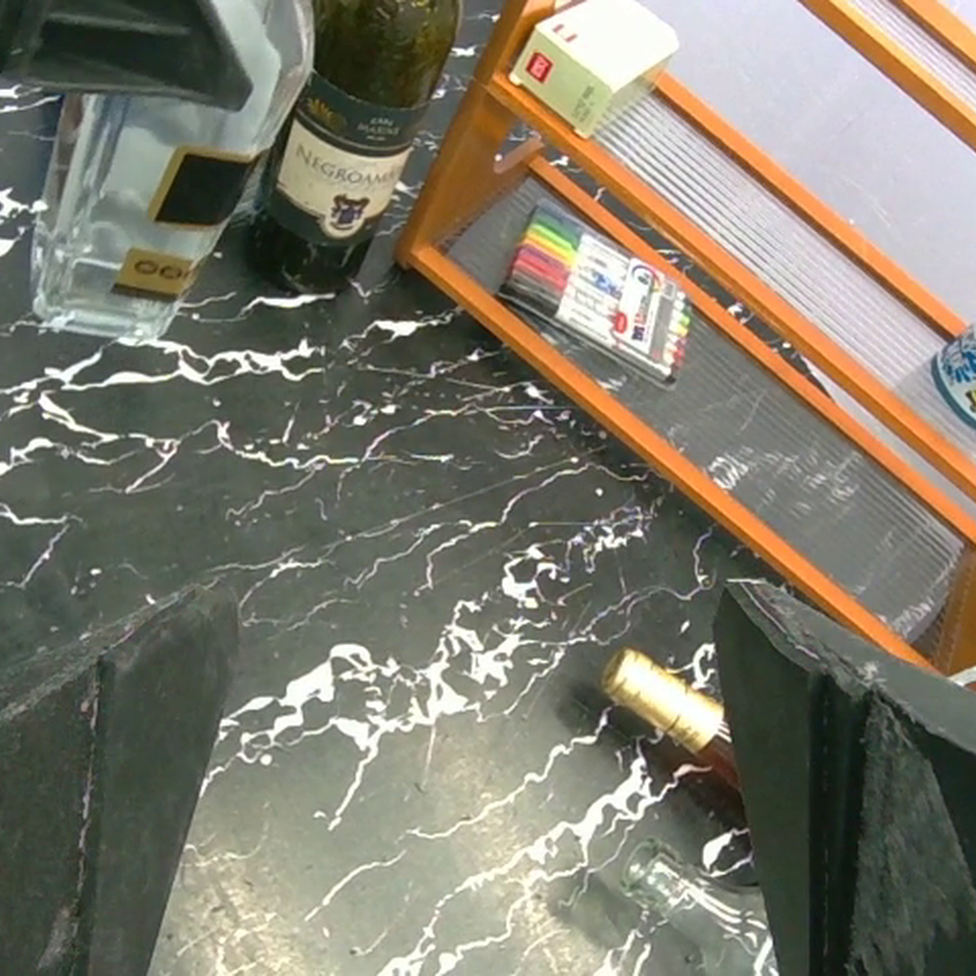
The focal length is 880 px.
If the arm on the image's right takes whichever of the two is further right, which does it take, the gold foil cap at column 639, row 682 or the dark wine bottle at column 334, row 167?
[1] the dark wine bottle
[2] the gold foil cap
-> [2] the gold foil cap
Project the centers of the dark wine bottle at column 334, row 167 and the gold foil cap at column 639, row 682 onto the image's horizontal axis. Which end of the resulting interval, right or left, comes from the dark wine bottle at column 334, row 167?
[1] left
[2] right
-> [1] left
